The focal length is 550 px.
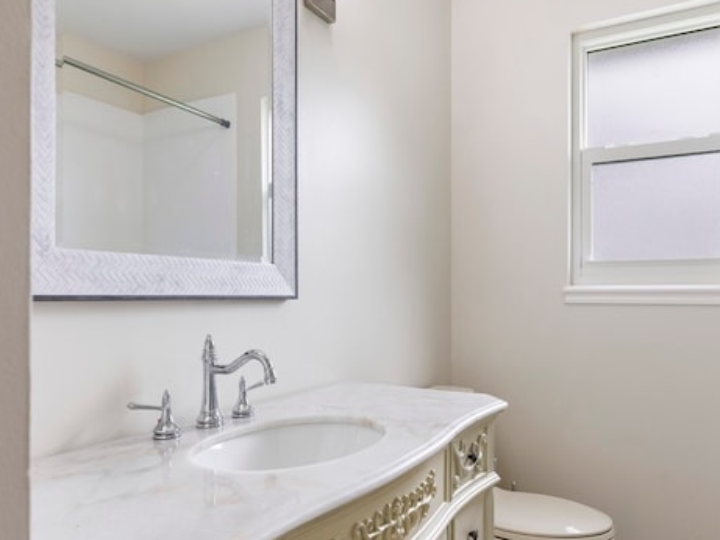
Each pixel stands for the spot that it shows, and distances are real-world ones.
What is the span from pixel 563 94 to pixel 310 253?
1286mm

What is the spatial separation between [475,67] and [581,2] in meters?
0.48

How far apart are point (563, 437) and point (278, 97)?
1621 mm

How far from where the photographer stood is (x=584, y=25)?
2142 mm

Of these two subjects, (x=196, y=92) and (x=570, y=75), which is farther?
(x=570, y=75)

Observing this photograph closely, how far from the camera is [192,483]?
79cm

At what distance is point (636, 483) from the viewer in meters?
1.92

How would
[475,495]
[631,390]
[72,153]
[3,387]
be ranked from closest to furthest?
[3,387], [72,153], [475,495], [631,390]

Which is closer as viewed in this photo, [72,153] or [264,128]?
[72,153]

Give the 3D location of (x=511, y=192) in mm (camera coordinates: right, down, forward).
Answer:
(639, -323, 2266)

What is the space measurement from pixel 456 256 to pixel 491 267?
0.56ft

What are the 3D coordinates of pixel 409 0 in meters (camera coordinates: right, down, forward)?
(0.20, -1.02, 2.15)

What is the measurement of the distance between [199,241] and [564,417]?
1.56 m

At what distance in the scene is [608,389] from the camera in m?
1.99

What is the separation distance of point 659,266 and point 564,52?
3.05 ft

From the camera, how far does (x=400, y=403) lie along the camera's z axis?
1318mm

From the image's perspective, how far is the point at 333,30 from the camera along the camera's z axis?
1721 mm

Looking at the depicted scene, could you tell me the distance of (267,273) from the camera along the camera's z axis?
142 cm

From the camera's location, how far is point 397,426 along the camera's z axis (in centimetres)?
109

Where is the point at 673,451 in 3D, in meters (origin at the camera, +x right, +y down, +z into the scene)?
(1.15, 0.67, 1.86)

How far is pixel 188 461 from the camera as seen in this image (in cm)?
92

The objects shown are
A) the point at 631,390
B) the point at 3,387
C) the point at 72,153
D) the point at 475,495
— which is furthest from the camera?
the point at 631,390
